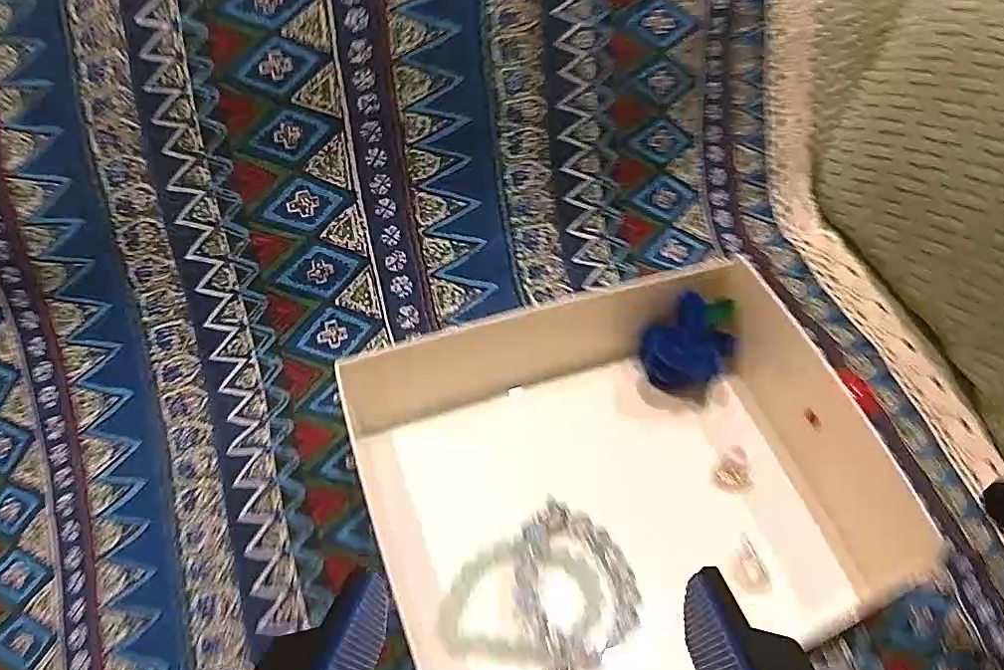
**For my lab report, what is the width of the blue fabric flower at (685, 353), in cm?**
3.5 cm.

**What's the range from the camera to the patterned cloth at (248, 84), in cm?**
23.8 cm.

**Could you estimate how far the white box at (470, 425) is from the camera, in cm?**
29.3 cm.

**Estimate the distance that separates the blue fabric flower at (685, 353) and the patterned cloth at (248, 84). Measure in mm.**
250 mm.

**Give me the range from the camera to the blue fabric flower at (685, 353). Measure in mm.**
284 mm.

